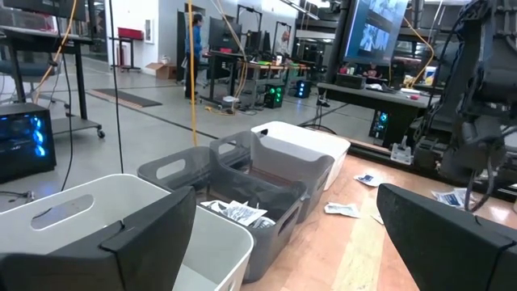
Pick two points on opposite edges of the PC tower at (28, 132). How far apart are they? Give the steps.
True span ≈ 47.9 cm
Opposite edges: (28, 103), (28, 175)
Span in the image = 175 − 103 = 72 px
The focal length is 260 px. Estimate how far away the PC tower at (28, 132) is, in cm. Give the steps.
Distance from the camera = focal length × true span ÷ span in the image = 260 × 47.9 ÷ 72 = 173.0 cm
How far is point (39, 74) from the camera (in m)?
2.691
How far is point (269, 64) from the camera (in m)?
3.874
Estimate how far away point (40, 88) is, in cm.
297.0
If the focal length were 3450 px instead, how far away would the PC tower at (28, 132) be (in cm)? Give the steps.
Distance from the camera = focal length × true span ÷ span in the image = 3450 × 47.9 ÷ 72 = 2295.2 cm
